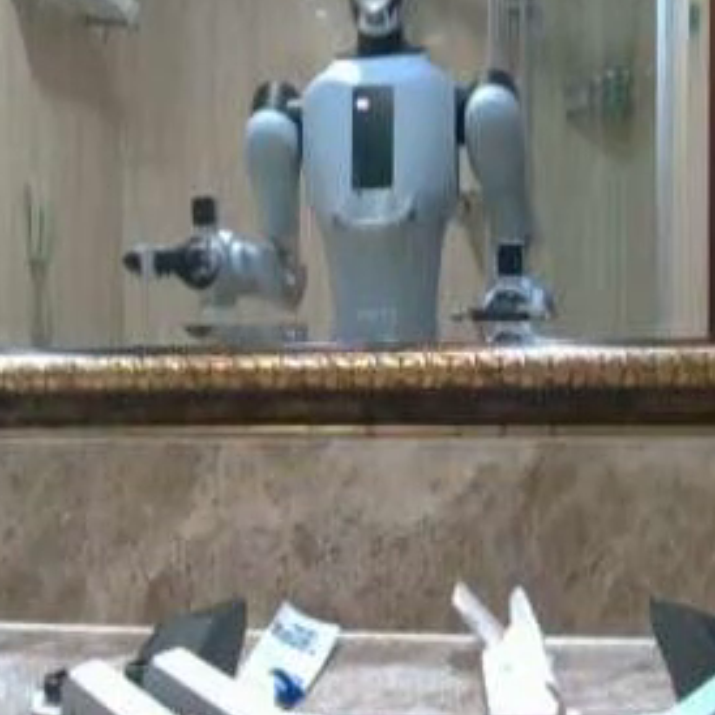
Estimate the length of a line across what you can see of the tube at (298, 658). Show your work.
True size ≈ 5.2 cm
Edge pixels: (261, 633), (319, 673)
Apparent size = sqrt((319 - 261)^2 + (673 - 633)^2) = 70 px
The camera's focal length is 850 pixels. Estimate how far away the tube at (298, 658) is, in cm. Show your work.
Distance from the camera = focal length * true size / apparent size = 850 * 5.2 / 70 = 63.1 cm
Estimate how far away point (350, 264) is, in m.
1.530
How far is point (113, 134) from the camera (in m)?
3.080
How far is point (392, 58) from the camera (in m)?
1.501
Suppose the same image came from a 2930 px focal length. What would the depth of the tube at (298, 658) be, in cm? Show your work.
Distance from the camera = focal length * true size / apparent size = 2930 * 5.2 / 70 = 217.7 cm
